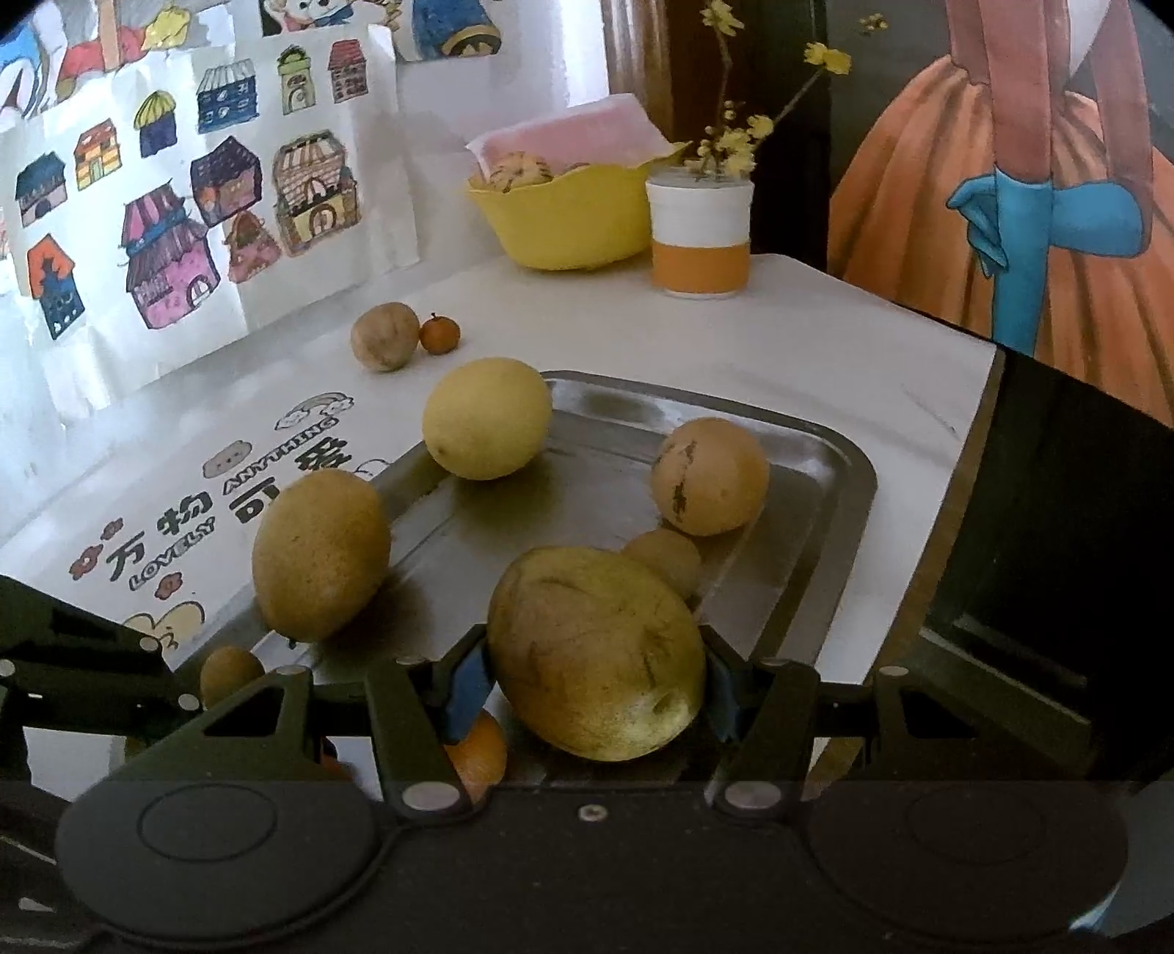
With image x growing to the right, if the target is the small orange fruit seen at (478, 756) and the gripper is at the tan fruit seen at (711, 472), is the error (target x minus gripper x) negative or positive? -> negative
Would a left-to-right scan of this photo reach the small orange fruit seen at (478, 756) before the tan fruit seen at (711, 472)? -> yes
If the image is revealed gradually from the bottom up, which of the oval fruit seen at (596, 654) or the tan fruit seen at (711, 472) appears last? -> the tan fruit
